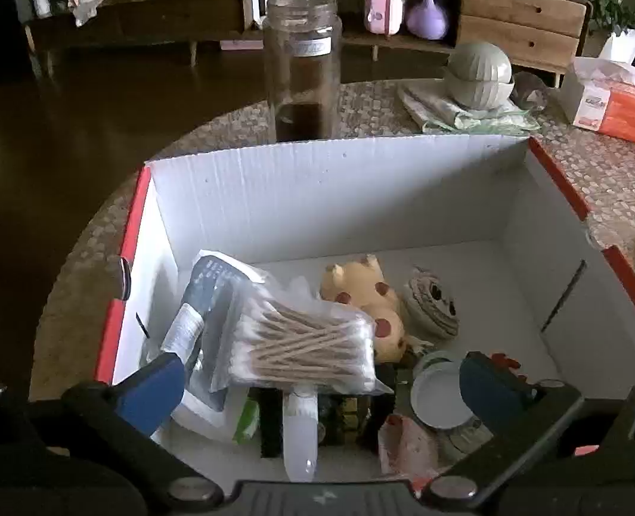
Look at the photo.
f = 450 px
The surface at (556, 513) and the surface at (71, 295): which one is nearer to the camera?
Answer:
surface at (556, 513)
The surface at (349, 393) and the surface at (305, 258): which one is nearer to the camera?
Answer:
surface at (349, 393)
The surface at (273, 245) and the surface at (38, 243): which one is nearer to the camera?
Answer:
surface at (273, 245)
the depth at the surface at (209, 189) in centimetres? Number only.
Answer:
29.6
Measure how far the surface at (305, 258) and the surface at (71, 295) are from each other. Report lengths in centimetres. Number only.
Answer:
19.9
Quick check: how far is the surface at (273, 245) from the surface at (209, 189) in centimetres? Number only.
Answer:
6.9
